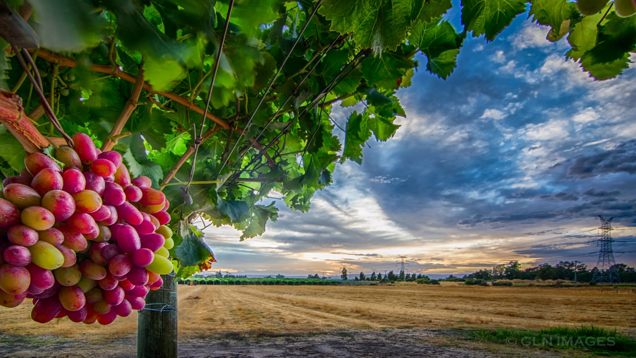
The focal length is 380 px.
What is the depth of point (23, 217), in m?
0.357
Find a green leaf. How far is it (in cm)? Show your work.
Position in the image: (437, 46)
Endpoints: (425, 23), (451, 72)
Span in pixels = sqrt((451 - 425)^2 + (72 - 23)^2) = 55 px
Physical span ≈ 10.0 cm
Depth = focal length * physical span / span in pixels = 380 * 10.0 / 55 = 69.1 cm
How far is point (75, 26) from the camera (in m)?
0.374
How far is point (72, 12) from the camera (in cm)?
36.9
